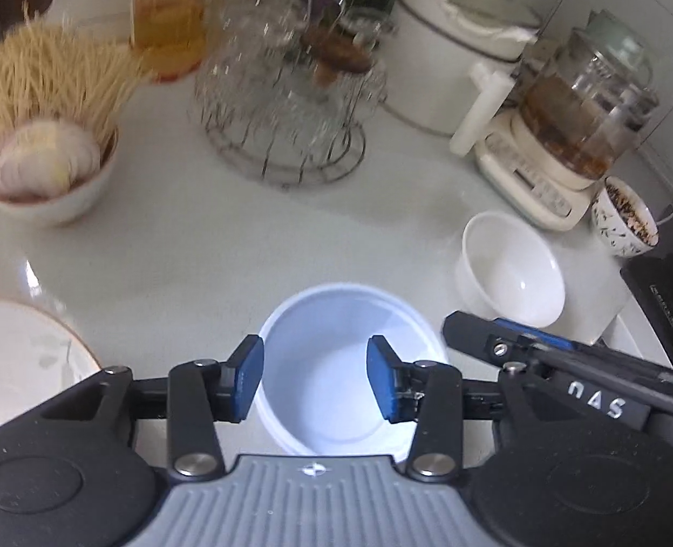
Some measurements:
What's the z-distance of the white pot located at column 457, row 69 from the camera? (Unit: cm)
The camera is 39.4cm from the white pot located at column 457, row 69.
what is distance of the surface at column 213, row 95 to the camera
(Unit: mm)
About 293mm.
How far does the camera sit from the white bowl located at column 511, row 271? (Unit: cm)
Around 38.9cm.
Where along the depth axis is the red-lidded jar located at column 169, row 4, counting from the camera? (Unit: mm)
It's about 331mm away.
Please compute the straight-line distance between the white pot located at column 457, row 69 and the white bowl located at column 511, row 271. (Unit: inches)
Around 9.0in, point to point.
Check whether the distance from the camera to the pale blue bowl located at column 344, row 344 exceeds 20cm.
yes
